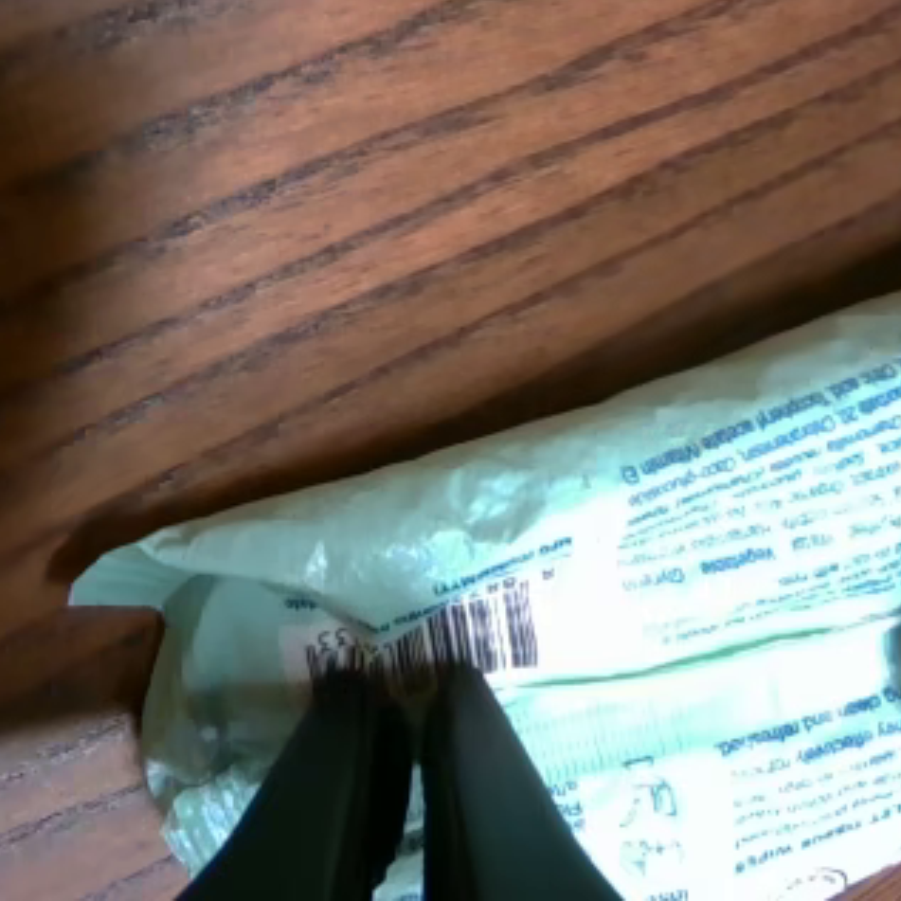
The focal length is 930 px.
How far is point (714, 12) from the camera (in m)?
0.099
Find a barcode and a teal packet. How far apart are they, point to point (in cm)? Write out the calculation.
Barcode: at (478, 632), depth ~ 8.9 cm
Teal packet: at (714, 535), depth ~ 9.1 cm
Difference in the image plane ~ 2.5 cm
Depth difference = 9.1 - 8.9 = 0.2 cm
Straight-line distance = sqrt(difference in the image plane**2 + depth difference**2) = sqrt(2.5**2 + 0.2**2) = 2.5 cm
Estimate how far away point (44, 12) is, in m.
0.072
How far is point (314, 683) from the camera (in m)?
0.087
